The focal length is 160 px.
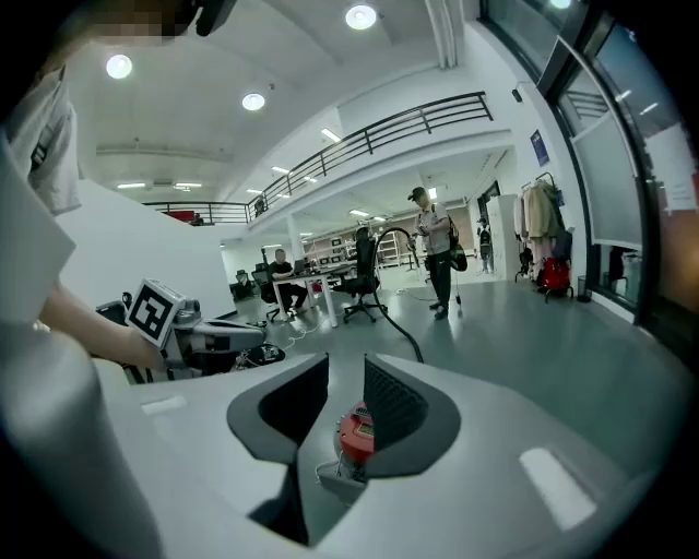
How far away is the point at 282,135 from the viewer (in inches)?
148.62

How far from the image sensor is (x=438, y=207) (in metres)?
1.61

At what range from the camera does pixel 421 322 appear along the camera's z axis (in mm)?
1716

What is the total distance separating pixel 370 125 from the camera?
2760 millimetres

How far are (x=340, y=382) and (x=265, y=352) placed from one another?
801mm

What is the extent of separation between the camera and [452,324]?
1490 millimetres

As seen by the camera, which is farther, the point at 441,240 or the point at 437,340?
the point at 441,240

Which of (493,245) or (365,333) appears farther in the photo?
(493,245)

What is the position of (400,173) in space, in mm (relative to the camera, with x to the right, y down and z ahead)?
(1006, -1967, 2838)

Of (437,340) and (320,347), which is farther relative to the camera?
(320,347)

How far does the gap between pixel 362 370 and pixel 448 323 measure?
1.04 m

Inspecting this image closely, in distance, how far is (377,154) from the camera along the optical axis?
2.66 meters

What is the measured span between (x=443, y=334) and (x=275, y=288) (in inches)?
95.26

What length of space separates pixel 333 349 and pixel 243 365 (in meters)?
0.92

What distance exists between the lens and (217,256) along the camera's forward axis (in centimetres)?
338.1

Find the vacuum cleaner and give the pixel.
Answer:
(354, 431)

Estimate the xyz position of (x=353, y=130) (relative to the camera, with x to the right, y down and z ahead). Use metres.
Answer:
(0.106, -3.285, 3.060)

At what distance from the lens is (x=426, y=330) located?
153.3 cm
